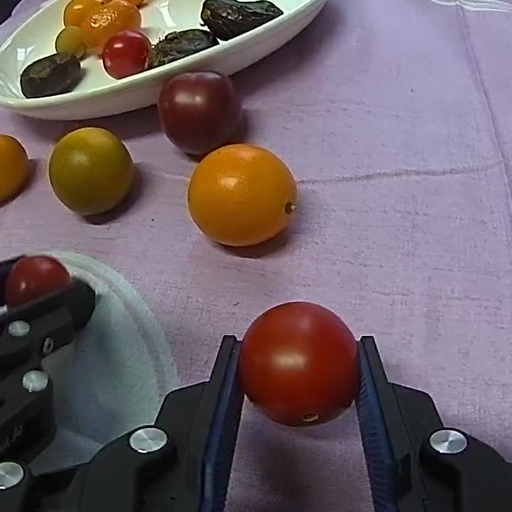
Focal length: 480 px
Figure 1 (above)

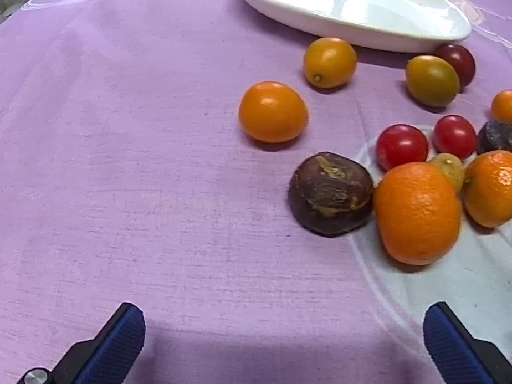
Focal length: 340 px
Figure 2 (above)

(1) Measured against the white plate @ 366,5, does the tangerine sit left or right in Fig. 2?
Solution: Left
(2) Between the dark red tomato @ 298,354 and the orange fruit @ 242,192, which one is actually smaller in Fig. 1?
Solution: The dark red tomato
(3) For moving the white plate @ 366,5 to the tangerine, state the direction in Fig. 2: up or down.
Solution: Down
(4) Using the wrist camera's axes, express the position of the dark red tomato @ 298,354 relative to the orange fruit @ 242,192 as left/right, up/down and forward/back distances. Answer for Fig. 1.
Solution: Right 19 millimeters, down 39 millimeters and back 58 millimeters
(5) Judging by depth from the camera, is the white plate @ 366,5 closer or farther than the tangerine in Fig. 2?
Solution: Farther
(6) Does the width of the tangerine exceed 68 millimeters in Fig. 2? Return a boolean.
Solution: False
